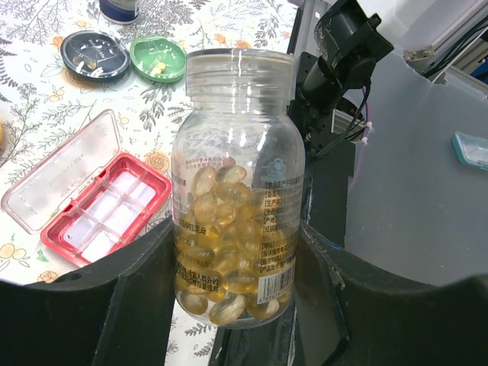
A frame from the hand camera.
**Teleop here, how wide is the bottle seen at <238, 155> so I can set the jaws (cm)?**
4.6 cm.

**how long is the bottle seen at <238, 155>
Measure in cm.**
9.4 cm.

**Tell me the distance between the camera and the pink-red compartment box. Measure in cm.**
27.2 cm.

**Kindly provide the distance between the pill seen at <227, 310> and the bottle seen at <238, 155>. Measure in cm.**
5.4 cm.

